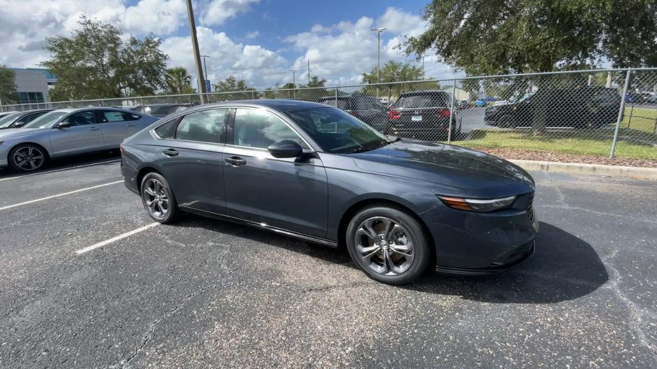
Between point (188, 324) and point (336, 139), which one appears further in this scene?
point (336, 139)

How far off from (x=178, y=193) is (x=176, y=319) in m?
1.87

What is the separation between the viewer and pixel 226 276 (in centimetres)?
304

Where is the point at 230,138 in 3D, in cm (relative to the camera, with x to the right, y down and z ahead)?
(-103, -48, 354)

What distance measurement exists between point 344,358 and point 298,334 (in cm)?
37

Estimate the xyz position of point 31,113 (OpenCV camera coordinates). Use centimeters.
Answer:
(-863, -206, 981)

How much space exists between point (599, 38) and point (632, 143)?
9.79 feet

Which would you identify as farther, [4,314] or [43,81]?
[43,81]

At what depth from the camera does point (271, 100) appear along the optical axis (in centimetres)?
395

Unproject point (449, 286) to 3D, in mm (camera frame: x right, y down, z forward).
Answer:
(1001, 847, 2799)

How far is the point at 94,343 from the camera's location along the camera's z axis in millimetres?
2227

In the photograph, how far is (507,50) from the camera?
33.2 feet

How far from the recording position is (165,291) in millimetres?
2814

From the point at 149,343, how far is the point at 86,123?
28.7 feet

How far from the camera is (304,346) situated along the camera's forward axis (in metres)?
2.18

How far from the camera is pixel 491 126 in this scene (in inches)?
490

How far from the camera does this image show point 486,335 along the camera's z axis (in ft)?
7.32

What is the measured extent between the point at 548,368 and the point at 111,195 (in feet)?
20.8

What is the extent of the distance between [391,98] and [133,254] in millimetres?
8267

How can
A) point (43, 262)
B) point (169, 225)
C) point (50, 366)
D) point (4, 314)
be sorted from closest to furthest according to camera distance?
point (50, 366)
point (4, 314)
point (43, 262)
point (169, 225)

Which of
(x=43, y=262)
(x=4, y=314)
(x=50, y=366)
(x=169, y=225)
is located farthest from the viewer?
(x=169, y=225)

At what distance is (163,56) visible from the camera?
87.4 ft

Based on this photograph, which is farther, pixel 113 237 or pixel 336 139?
pixel 113 237
